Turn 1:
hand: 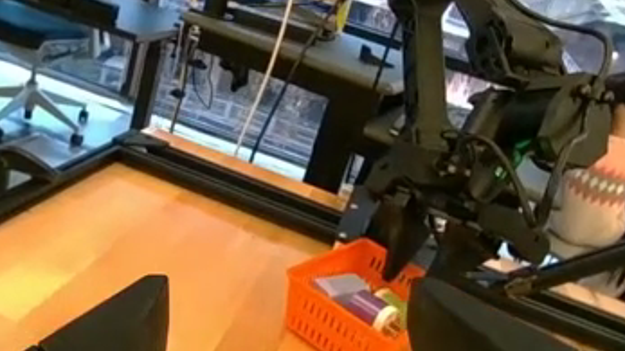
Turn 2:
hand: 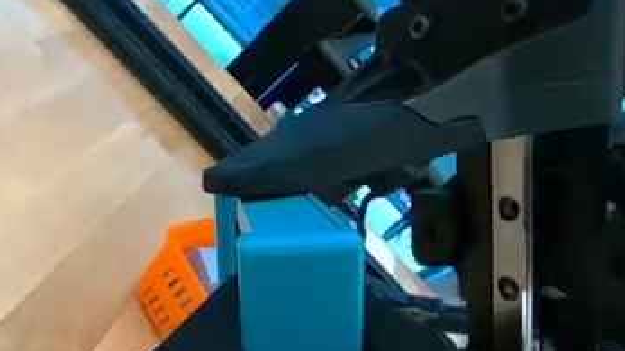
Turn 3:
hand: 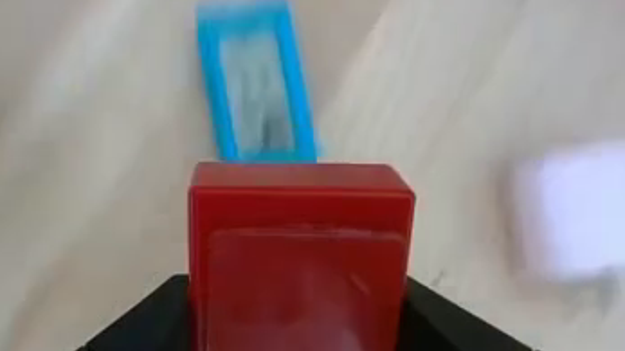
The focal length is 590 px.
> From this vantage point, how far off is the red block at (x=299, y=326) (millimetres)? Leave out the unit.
88
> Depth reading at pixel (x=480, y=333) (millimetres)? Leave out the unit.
82
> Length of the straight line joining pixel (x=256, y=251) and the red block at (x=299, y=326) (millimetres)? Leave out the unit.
14
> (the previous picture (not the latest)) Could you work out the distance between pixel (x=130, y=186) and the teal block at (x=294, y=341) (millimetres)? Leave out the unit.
369
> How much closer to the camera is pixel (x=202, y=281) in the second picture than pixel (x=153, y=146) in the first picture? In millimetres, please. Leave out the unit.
444
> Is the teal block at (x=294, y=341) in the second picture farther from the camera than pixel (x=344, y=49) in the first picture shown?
No.
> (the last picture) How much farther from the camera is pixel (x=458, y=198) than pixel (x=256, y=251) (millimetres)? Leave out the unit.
146
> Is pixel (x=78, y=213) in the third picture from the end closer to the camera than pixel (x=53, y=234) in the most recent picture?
No.
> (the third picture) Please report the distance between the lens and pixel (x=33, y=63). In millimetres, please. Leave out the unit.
199
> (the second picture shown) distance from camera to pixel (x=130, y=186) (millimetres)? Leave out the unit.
422
